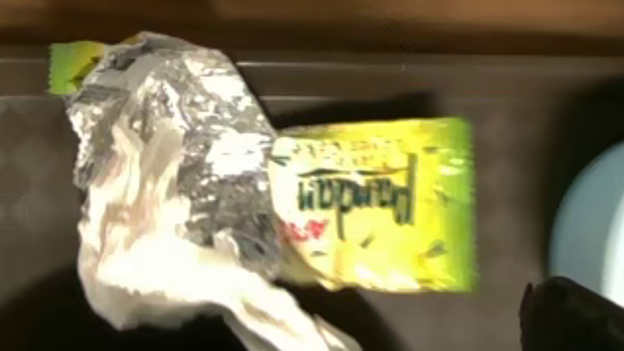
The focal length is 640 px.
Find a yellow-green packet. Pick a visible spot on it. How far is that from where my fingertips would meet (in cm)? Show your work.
Where the fingertips would meet: pixel (227, 317), depth ≈ 9.5 cm
Yellow-green packet: pixel (375, 204), depth ≈ 21.3 cm
Forward = object depth - fingertip depth = 21.3 - 9.5 = 11.8 cm
Right of the fingertips ≈ 4.8 cm
Down from the fingertips ≈ 0.4 cm
Total distance = sqrt(forward^2 + right^2 + down^2) = sqrt(11.8^2 + 4.8^2 + 0.4^2) = 12.7 cm
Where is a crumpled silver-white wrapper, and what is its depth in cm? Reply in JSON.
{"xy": [171, 179], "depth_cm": 18.0}
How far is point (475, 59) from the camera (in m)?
0.236
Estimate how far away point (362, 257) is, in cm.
21.0
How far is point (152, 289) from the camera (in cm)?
18.2
